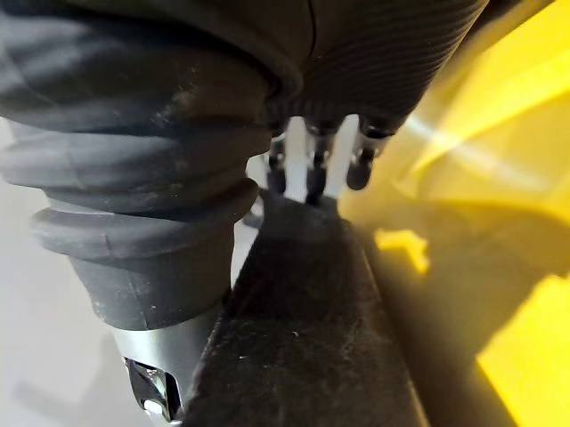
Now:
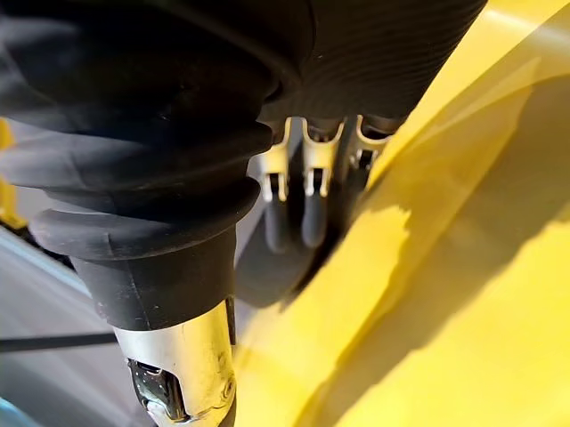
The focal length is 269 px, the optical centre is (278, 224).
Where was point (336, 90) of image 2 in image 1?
on the gripper
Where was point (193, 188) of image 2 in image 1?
on the gripper
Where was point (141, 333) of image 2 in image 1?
on the gripper
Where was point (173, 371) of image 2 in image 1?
on the gripper
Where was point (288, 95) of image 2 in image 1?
on the gripper
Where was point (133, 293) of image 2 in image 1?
on the gripper
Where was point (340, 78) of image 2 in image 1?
on the gripper
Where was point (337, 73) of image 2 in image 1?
on the gripper
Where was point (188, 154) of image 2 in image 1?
on the gripper
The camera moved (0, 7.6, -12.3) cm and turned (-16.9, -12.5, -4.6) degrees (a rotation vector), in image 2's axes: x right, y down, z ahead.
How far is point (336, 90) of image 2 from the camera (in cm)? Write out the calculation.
Match in image 1: it moves with the camera, so can't triangulate
Estimated depth ≈ 7.3 cm
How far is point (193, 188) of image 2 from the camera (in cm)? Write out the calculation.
Match in image 1: it moves with the camera, so can't triangulate
Estimated depth ≈ 5.5 cm
